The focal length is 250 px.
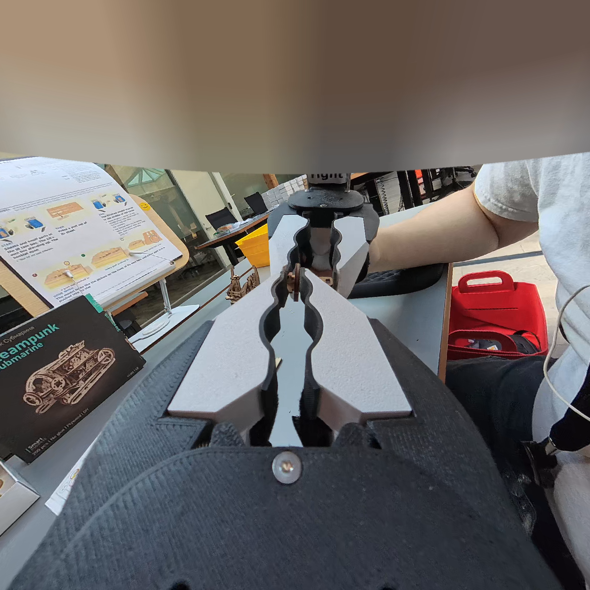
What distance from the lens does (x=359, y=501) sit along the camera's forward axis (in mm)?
45

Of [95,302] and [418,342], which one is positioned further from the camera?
[95,302]

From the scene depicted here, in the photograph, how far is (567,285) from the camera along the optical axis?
0.581 ft

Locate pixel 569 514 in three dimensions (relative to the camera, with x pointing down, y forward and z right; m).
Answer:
(0.149, 0.168, 0.187)

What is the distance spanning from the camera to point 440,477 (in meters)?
0.052

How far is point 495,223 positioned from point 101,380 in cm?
65.0

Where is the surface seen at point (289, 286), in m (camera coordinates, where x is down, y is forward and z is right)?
(-0.005, 0.152, -0.003)

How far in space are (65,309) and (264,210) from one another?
397.9 centimetres

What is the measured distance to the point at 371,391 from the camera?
0.069 metres

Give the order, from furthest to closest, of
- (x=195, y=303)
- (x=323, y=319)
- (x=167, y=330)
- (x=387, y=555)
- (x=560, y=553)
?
(x=195, y=303) > (x=167, y=330) > (x=560, y=553) > (x=323, y=319) > (x=387, y=555)

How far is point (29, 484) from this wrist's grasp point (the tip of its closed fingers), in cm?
45.1

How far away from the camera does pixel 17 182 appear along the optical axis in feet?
1.710

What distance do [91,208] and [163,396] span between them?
0.705 meters

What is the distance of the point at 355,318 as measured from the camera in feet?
0.315

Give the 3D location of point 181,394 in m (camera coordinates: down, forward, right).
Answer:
(0.027, 0.069, -0.031)

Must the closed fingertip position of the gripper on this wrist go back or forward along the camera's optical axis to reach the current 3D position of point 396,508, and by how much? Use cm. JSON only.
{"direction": "back", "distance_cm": 10.8}

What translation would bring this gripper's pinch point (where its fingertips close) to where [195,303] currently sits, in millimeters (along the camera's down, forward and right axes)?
(40, 593, -298)

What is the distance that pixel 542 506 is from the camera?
0.206m

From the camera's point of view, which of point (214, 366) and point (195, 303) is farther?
point (195, 303)

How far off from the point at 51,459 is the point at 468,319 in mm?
1397

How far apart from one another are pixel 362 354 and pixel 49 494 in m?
0.421

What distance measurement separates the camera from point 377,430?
0.197ft

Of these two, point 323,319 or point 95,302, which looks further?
point 95,302

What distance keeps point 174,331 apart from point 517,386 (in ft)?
2.119

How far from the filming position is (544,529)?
0.203 metres

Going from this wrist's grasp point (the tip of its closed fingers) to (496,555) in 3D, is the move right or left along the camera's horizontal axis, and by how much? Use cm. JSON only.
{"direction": "right", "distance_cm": 3.3}

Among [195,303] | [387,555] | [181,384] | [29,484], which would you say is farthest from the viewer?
[195,303]
